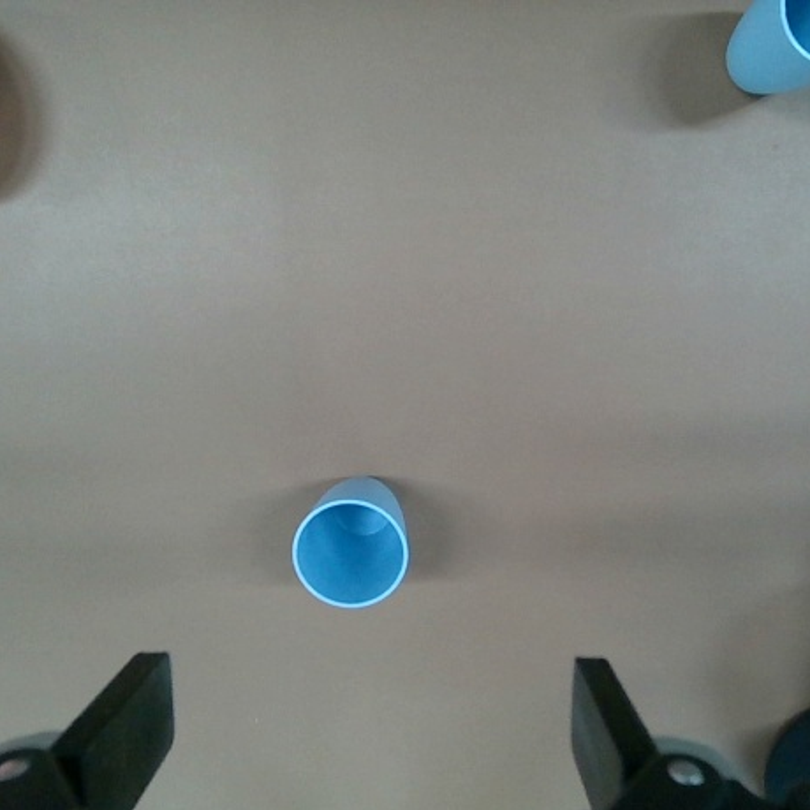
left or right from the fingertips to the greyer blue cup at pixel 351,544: left
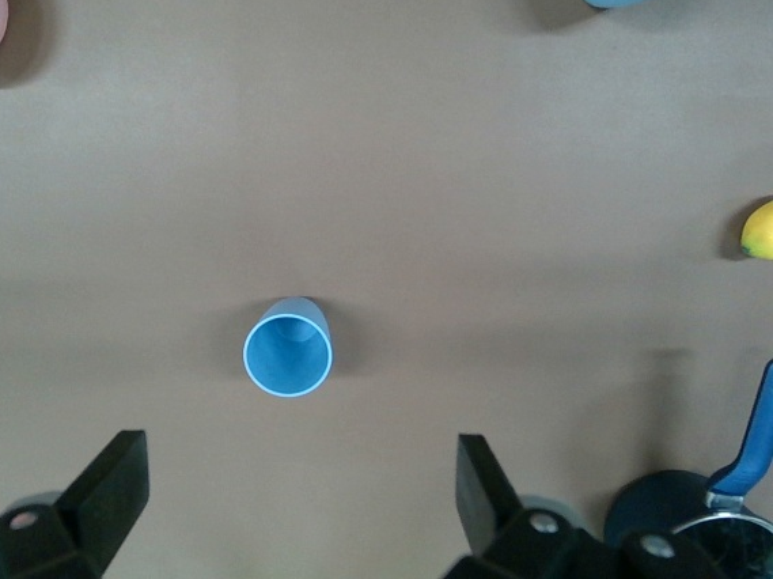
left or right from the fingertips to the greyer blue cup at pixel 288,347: left
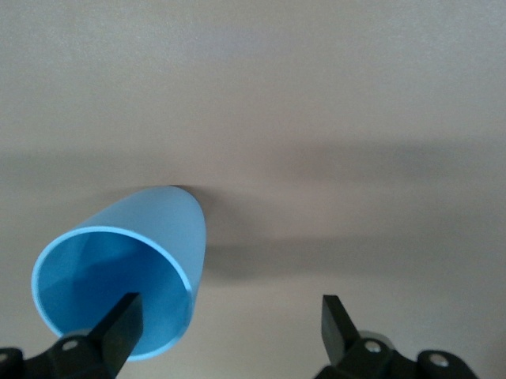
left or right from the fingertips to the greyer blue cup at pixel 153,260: left
